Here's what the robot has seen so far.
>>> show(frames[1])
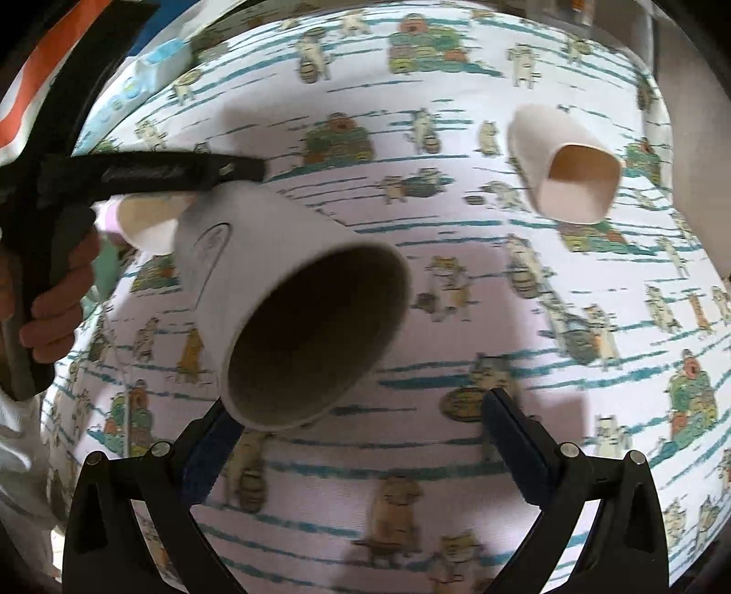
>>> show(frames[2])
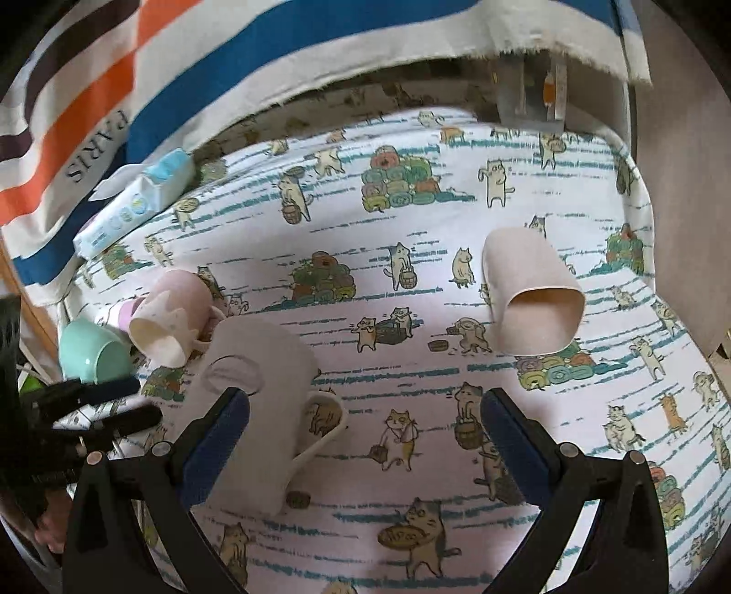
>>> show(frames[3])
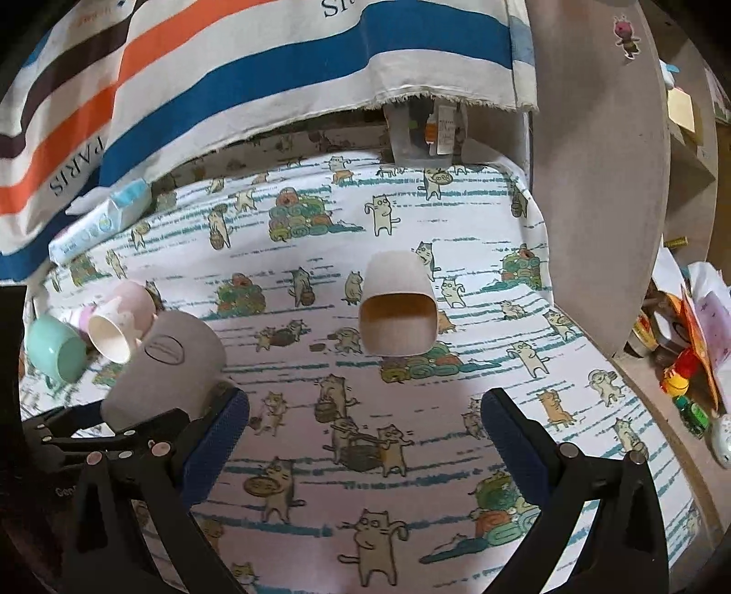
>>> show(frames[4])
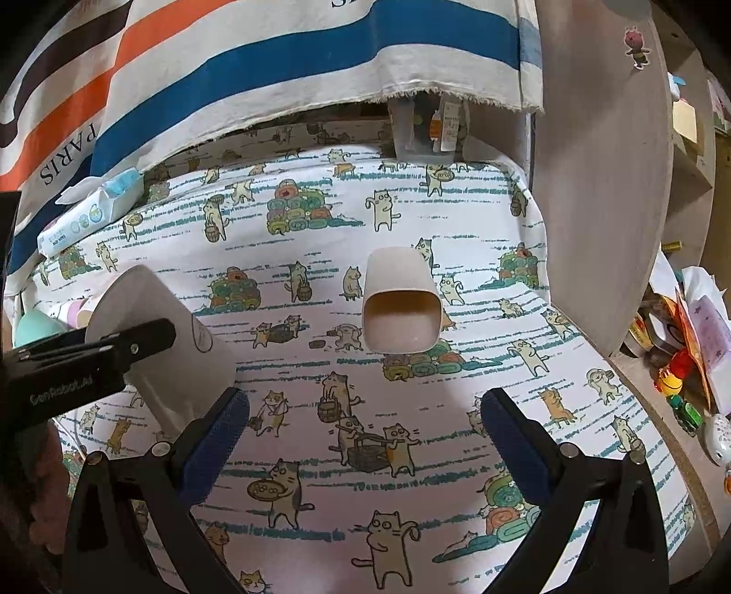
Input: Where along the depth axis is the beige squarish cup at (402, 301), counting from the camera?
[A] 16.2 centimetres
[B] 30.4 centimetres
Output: [B]
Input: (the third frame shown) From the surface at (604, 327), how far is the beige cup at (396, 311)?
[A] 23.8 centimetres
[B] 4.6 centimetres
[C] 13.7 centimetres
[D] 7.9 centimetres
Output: [A]
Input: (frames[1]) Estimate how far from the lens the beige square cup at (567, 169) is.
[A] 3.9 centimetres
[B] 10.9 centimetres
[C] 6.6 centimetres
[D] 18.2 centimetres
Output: [D]
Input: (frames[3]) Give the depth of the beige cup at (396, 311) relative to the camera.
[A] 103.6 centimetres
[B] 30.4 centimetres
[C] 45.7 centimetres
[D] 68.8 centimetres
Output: [B]
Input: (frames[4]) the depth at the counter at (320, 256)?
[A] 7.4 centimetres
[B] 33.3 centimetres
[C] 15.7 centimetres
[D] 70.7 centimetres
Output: [B]
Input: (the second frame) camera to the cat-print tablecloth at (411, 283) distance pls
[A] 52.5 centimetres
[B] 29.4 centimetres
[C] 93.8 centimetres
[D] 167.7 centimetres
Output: [B]
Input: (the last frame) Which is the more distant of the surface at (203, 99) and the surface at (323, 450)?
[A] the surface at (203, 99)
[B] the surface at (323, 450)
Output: [A]
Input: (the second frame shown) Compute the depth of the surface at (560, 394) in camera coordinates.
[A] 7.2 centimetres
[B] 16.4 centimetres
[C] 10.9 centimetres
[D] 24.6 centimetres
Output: [B]
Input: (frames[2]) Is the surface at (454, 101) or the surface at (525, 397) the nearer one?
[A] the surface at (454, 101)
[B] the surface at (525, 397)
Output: [B]
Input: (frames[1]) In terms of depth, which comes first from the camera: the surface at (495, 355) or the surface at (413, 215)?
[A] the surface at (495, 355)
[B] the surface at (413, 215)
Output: [A]
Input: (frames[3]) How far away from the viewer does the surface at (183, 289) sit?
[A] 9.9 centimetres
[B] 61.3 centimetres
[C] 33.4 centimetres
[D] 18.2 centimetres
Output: [C]
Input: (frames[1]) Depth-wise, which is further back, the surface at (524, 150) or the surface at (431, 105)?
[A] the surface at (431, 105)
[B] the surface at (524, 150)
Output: [A]
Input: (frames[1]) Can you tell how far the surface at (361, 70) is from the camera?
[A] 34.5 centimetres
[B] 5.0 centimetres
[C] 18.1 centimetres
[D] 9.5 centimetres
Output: [C]
